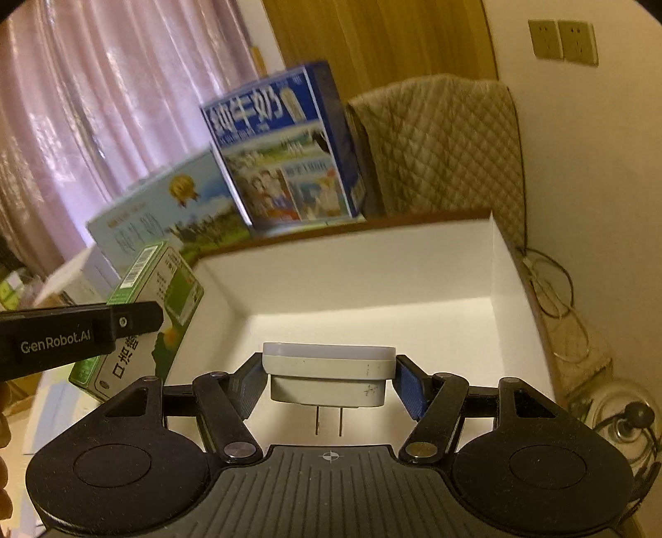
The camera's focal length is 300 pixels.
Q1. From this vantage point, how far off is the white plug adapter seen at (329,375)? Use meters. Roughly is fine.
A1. Looks like 0.12 meters.

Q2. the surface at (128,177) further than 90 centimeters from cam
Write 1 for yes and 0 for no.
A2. 1

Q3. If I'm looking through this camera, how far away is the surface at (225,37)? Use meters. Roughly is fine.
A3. It's about 0.95 meters away.

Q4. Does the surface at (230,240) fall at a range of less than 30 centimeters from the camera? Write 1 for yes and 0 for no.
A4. 0

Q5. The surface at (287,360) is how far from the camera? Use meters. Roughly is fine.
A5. Its depth is about 0.12 meters.

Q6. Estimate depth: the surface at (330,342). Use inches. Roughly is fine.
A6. Roughly 14 inches from the viewpoint.

